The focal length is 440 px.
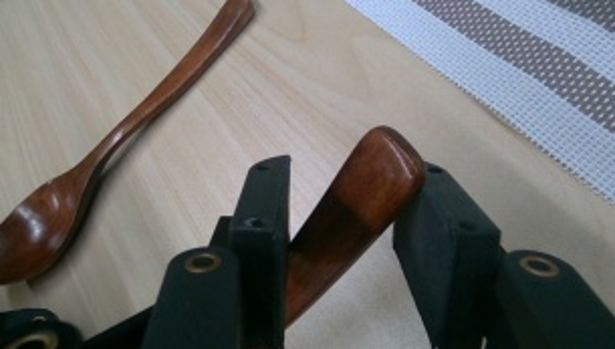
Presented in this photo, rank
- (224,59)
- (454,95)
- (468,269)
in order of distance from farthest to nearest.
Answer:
(224,59), (454,95), (468,269)

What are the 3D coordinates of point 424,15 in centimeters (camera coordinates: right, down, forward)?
(4.2, -5.7, 15.5)

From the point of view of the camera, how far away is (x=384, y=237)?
0.144 meters

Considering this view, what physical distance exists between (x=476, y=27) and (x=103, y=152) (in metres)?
0.167

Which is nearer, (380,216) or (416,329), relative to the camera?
(380,216)

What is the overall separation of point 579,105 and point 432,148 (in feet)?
0.140

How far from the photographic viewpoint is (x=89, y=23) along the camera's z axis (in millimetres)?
253

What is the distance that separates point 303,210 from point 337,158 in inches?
0.89

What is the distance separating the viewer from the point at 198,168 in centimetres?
18.7

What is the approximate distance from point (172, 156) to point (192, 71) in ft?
0.129

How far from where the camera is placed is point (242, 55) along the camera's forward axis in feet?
0.626

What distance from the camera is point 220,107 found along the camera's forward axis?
190mm

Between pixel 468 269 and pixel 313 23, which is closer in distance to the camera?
pixel 468 269

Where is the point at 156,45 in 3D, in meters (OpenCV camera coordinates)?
(-0.077, -0.066, 0.220)

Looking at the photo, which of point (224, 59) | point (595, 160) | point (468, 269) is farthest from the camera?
point (224, 59)

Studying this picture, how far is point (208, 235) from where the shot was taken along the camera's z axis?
0.176 meters

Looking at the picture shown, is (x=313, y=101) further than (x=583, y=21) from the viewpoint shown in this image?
Yes

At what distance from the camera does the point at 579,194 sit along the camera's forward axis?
12.1cm

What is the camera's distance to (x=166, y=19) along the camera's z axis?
0.222 m

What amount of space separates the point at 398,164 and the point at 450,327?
3.0 cm

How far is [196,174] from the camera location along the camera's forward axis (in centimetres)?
18.7

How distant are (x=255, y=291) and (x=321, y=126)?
0.097m

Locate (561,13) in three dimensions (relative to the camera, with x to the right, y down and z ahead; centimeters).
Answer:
(7.8, -5.0, 13.4)
